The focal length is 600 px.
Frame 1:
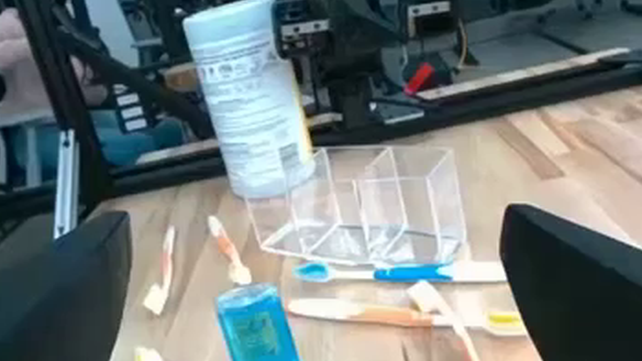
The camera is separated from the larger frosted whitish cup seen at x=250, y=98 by 24.8in.
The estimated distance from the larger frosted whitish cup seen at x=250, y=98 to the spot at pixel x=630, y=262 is 22.2in.
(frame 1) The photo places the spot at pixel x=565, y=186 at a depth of 21.4in.
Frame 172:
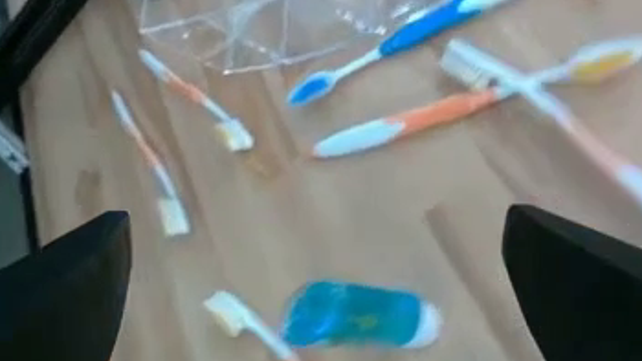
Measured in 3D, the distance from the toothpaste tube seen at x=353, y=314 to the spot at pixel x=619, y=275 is 6.0in.
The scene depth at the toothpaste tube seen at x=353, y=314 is 9.1in.
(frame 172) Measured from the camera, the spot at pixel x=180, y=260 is 16.2in away.
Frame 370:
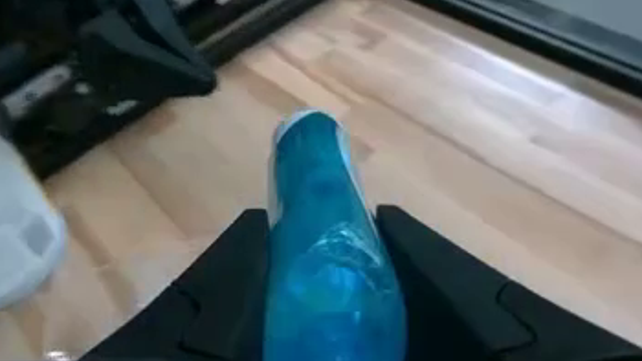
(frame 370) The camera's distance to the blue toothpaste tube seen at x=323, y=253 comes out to 3.3in.
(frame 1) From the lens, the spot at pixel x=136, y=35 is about 135.4in away.
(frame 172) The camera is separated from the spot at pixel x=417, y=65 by 13.1in.
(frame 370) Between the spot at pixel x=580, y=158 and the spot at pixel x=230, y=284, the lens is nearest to the spot at pixel x=230, y=284.
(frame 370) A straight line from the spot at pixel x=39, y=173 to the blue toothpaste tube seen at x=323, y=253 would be 20.3in long.
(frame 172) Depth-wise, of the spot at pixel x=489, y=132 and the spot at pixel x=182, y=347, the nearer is the spot at pixel x=489, y=132.
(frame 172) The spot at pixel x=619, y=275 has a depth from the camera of 3.4in.
